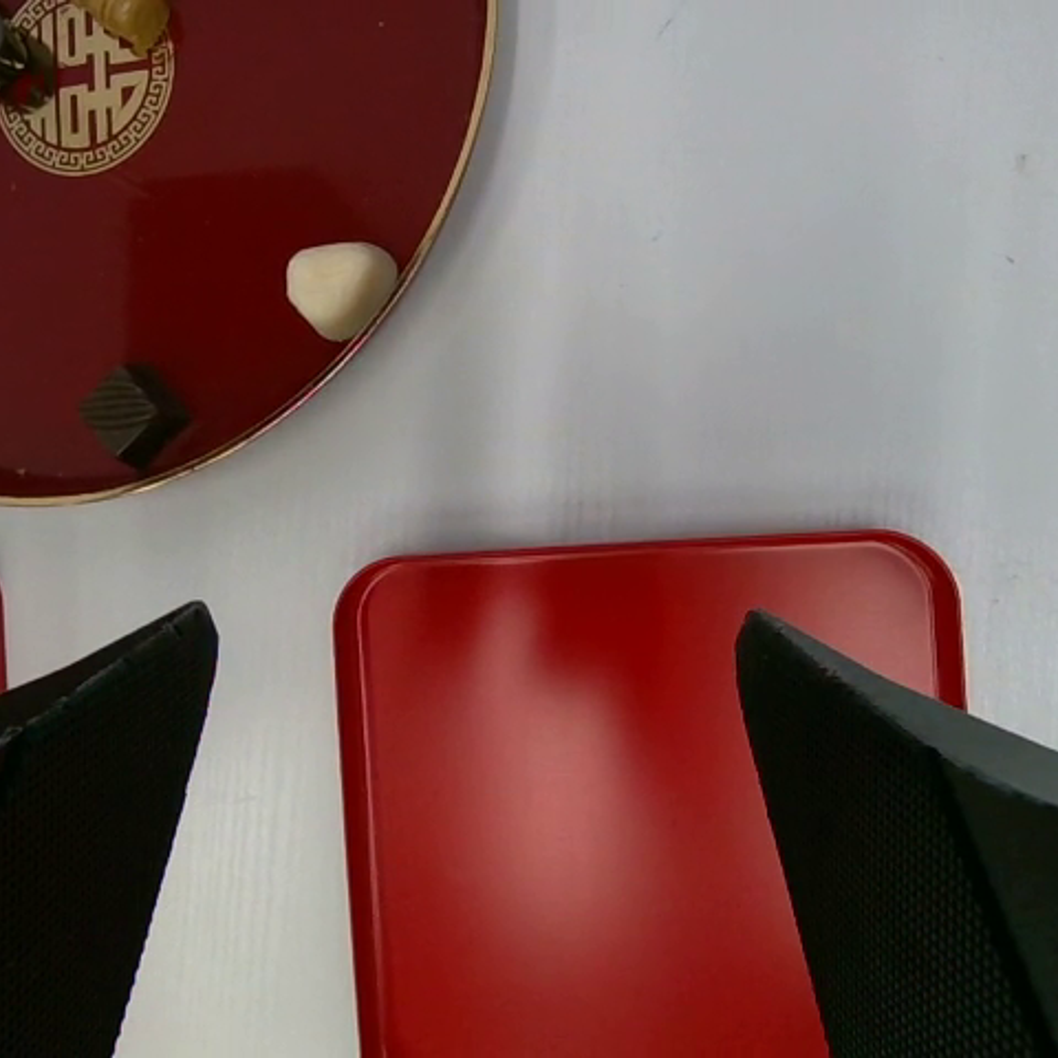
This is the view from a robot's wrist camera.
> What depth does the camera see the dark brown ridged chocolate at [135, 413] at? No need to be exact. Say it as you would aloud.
two hundred seventy-six millimetres
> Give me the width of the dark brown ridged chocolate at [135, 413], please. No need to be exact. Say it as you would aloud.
twenty-eight millimetres
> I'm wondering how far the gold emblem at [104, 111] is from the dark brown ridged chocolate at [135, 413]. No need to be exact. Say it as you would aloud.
one hundred ten millimetres
